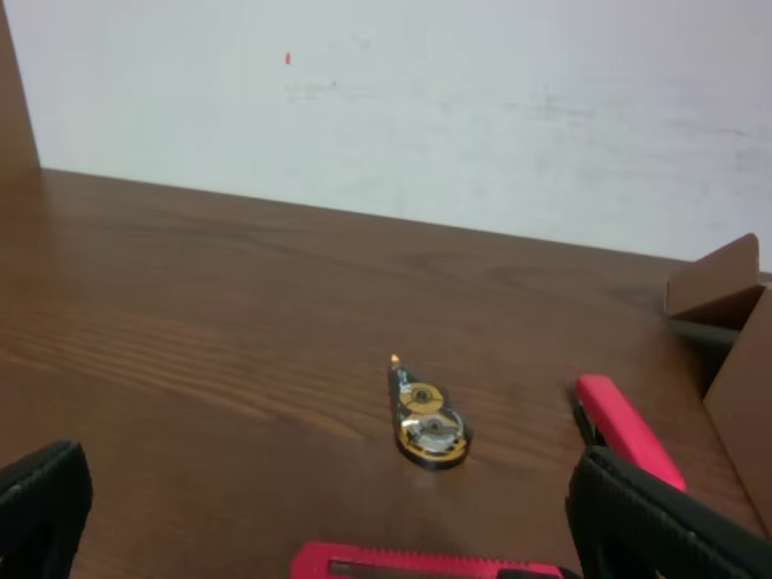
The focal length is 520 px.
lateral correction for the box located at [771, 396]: right
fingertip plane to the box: 17 centimeters
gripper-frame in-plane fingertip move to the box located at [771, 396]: right: 26 centimeters and down: 12 centimeters
